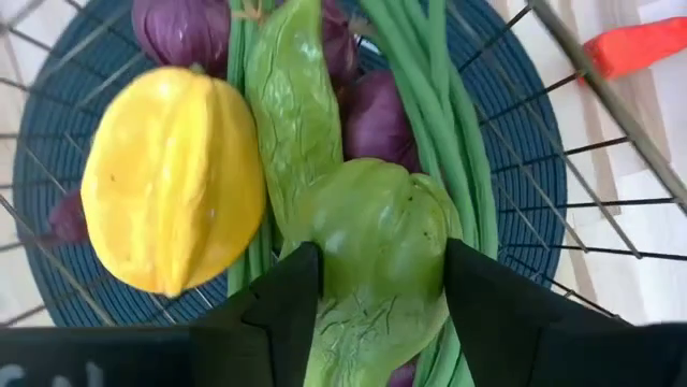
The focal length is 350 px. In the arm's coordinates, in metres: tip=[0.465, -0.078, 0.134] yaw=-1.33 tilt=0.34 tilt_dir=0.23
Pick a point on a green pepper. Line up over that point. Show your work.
Green pepper: pixel (375, 232)
Spot straight below the gripper: (378, 257)
Gap right in the picture ~ -0.003 m
Gap up in the picture ~ 0.010 m
Picture right, in the arm's axes = (cos(yaw), sin(yaw)) = (cos(-1.33), sin(-1.33)) = (0.238, -0.971)
Picture up, in the arm's axes = (-sin(yaw), cos(yaw)) = (0.971, 0.238)
Move = gap right * picture right + gap up * picture up = -0.003 * (0.238, -0.971) + 0.010 * (0.971, 0.238) = (0.009, 0.005) m
New position = tip + move = (0.465, -0.078) + (0.009, 0.005) = (0.474, -0.073) m
Distance to move = sqrt(0.009**2 + 0.005**2) = 0.010 m
Lined up to begin with (within 0.02 m)? 0.010 < 0.02, so yes
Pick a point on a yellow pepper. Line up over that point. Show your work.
Yellow pepper: pixel (172, 176)
Spot straight below the gripper: (378, 257)
Gap right in the picture ~ -0.078 m
Gap up in the picture ~ 0.027 m
Picture right, in the arm's axes = (cos(yaw), sin(yaw)) = (cos(-1.33), sin(-1.33)) = (0.238, -0.971)
Picture up, in the arm's axes = (-sin(yaw), cos(yaw)) = (0.971, 0.238)
Move = gap right * picture right + gap up * picture up = -0.078 * (0.238, -0.971) + 0.027 * (0.971, 0.238) = (0.008, 0.082) m
New position = tip + move = (0.465, -0.078) + (0.008, 0.082) = (0.473, 0.004) m
Distance to move = sqrt(0.008**2 + 0.082**2) = 0.082 m
Lined up to begin with (within 0.02 m)? 0.082 >= 0.02, so no
